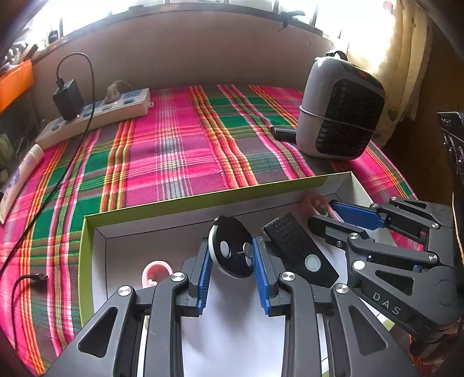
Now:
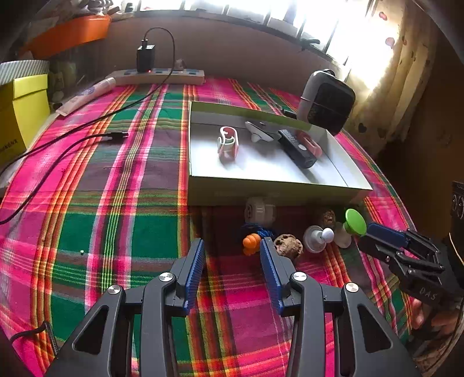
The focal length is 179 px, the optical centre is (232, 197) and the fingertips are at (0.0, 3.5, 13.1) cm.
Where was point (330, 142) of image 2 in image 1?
[356, 192]
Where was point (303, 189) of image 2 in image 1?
out of view
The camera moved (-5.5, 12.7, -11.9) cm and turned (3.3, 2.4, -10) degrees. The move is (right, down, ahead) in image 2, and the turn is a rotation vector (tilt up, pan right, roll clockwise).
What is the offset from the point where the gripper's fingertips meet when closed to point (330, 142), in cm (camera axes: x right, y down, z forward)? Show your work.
Same point in image 1: (356, 192)
Lens distortion: too large to triangulate
Depth by eye ≈ 27.4 cm
Right of the camera ≈ 17.5 cm
Down from the camera ≈ -9.7 cm
Offset = (right, down, depth) − fingertips = (17.5, -9.7, 27.4) − (0.0, 3.5, 13.1) = (17.5, -13.2, 14.3) cm
Between the fingers? no
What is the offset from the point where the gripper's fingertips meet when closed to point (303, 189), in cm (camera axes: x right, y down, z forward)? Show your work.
Same point in image 1: out of view, so can't triangulate
Depth by eye ≈ 16.3 cm
Right of the camera ≈ 6.8 cm
Down from the camera ≈ -0.7 cm
Offset = (right, down, depth) − fingertips = (6.8, -0.7, 16.3) − (0.0, 3.5, 13.1) = (6.8, -4.2, 3.2) cm
Between the fingers? no
